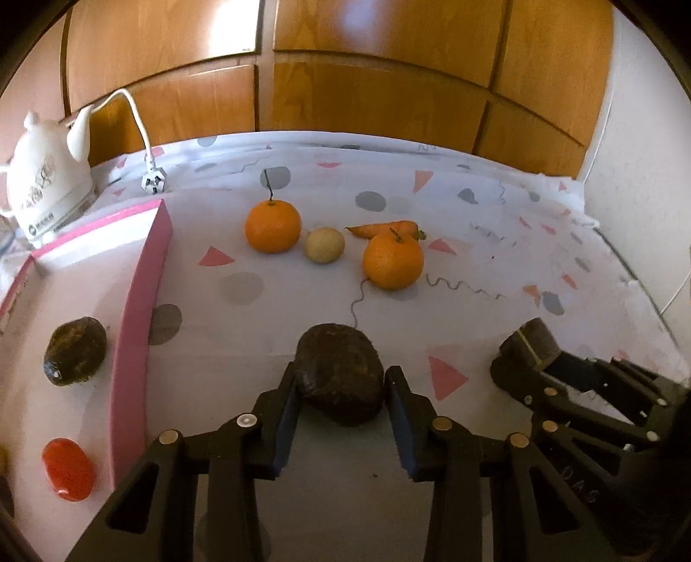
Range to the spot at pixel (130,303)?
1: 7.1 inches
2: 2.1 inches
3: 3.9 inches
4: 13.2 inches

3

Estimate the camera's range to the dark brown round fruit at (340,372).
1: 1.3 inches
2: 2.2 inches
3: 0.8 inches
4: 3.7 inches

4

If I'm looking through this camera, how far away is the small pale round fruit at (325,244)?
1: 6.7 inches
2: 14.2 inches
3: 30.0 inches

1

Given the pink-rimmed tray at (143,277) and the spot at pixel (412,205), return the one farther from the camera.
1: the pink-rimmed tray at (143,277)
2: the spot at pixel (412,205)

2

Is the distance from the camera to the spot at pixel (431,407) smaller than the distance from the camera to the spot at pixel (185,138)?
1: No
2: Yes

2

